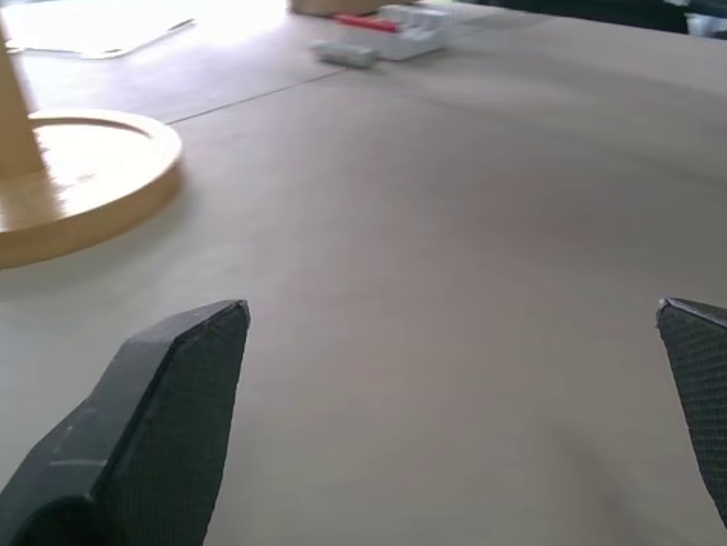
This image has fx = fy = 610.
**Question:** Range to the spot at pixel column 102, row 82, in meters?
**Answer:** 0.395 m

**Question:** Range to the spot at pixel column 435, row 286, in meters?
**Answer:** 0.192 m

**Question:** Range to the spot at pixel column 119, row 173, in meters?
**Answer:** 0.242 m

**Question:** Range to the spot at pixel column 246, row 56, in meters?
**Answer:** 0.465 m

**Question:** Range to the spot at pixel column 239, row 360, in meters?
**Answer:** 0.100 m

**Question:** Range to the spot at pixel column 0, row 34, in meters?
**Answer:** 0.219 m

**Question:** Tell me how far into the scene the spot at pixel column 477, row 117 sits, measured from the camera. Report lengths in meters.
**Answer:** 0.337 m

